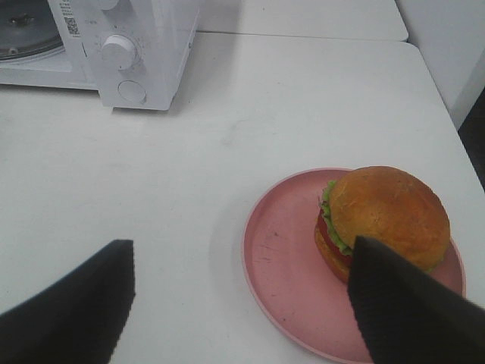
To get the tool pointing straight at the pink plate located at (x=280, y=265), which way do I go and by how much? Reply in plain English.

Move 4.3 cm right and 15.6 cm down to align with the pink plate located at (x=280, y=265).

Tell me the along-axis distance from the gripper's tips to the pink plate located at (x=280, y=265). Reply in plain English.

Close to 21.8 cm.

